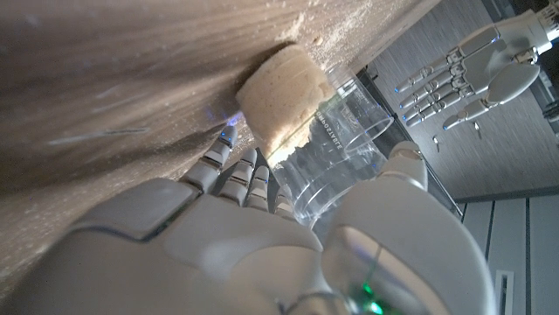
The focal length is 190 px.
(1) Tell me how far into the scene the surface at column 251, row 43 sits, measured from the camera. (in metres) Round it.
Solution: about 0.10 m
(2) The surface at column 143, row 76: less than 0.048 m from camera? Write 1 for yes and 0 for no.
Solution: 0
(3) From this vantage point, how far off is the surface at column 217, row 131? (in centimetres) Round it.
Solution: about 19 cm
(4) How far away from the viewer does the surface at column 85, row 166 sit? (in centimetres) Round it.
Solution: about 10 cm
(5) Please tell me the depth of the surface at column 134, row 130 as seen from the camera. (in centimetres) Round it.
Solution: about 10 cm
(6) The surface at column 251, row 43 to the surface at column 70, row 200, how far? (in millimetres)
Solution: about 134 mm
